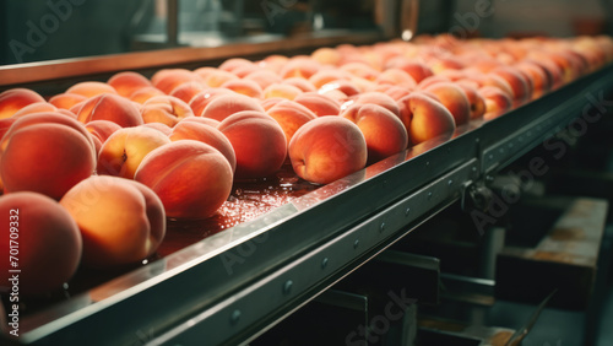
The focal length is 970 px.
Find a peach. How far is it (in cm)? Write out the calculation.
Pixel: (115, 220)
Endpoints: (70, 190), (157, 247)
Apparent size = sqrt((157 - 70)^2 + (247 - 190)^2) = 104 px
Physical size: about 7.2 cm
Distance from the camera = focal length * physical size / apparent size = 970 * 7.2 / 104 = 67.2 cm
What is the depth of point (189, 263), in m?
0.652
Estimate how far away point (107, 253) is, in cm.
66.4
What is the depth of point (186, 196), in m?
0.770
